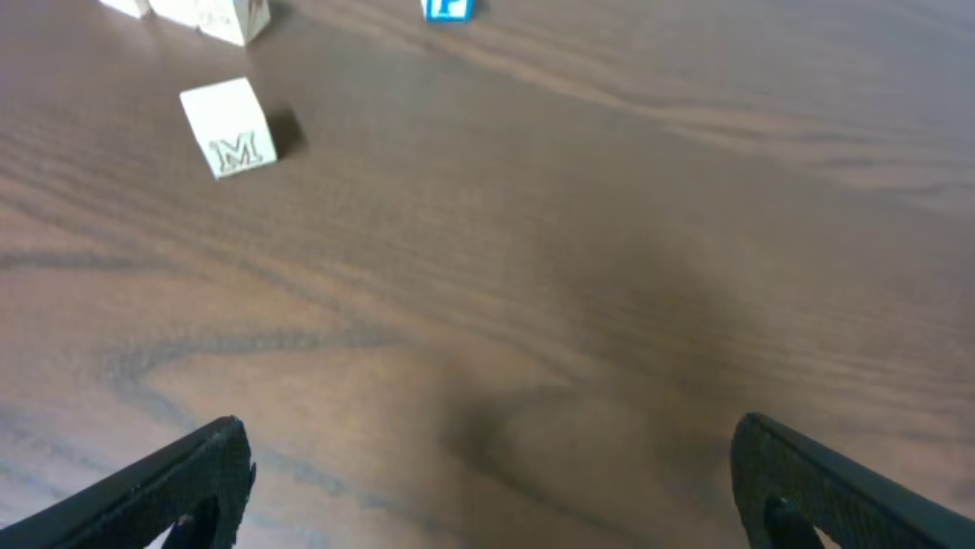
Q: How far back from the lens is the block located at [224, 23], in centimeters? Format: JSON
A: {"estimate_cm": 27.2}
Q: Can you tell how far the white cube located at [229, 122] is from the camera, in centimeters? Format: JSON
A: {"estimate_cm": 22.3}
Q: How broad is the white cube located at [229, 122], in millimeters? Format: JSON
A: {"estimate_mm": 31}
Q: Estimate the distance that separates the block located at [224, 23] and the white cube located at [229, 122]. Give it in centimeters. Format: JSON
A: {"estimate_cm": 9.0}
